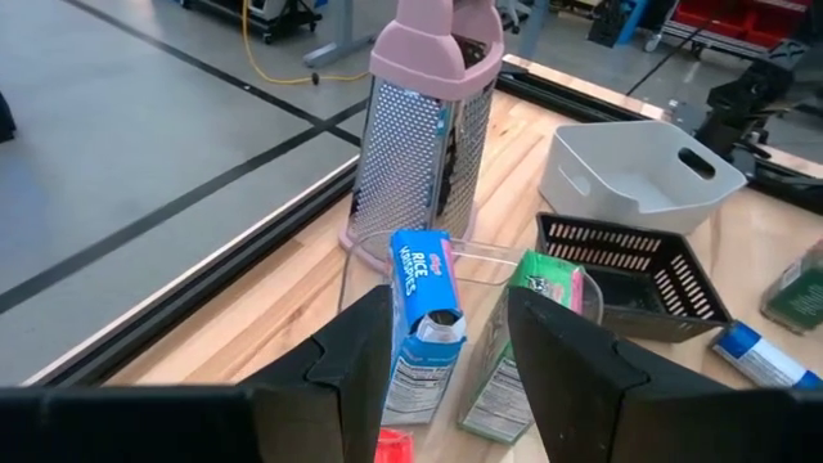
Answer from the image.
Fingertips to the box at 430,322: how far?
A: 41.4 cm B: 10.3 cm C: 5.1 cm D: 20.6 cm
B: 10.3 cm
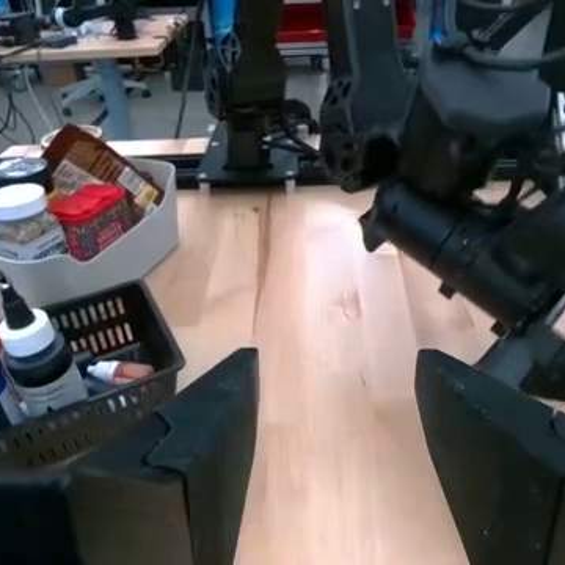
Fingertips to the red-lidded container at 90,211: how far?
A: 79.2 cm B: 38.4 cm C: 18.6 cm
B: 38.4 cm
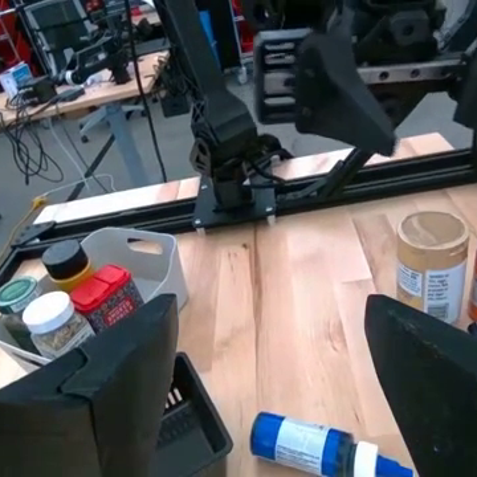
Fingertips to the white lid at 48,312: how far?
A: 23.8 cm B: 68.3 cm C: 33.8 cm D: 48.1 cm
C: 33.8 cm
